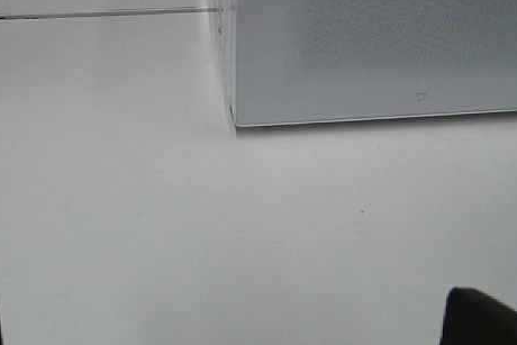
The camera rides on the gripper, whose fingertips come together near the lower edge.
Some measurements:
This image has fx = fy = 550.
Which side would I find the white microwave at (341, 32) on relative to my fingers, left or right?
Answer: Relative to my fingers, the white microwave at (341, 32) is on my right.
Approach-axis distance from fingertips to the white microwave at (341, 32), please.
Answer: Along the tool axis, the white microwave at (341, 32) sits beyond the tool tip by 36.4 centimetres.
